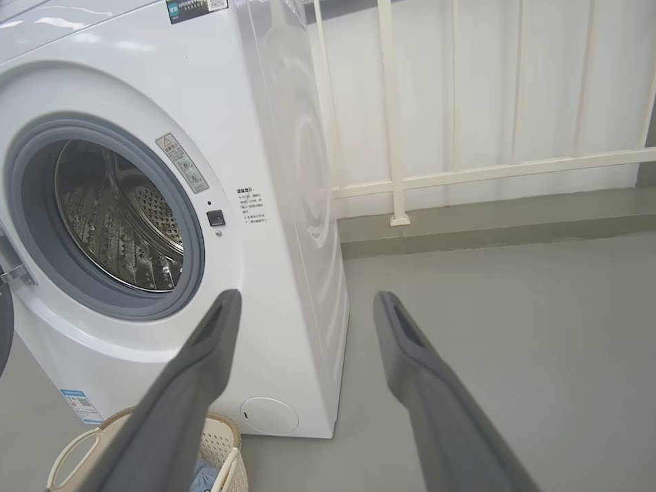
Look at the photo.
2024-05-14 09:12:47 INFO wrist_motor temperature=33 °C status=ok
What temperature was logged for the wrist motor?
33 °C
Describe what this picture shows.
A white front-loading washing machine stands with its door open on a grey floor beside a pale railing, with a basket holding some blue cloth in front of it and two dark gripper fingers in the foreground.
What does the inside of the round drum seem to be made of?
It seems to be made of shiny perforated metal.
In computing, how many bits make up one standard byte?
A standard byte is made up of eight bits.
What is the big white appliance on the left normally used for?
Washing clothes
is the spot at [243, 391] nearer to camera compared to the spot at [570, 238]
yes
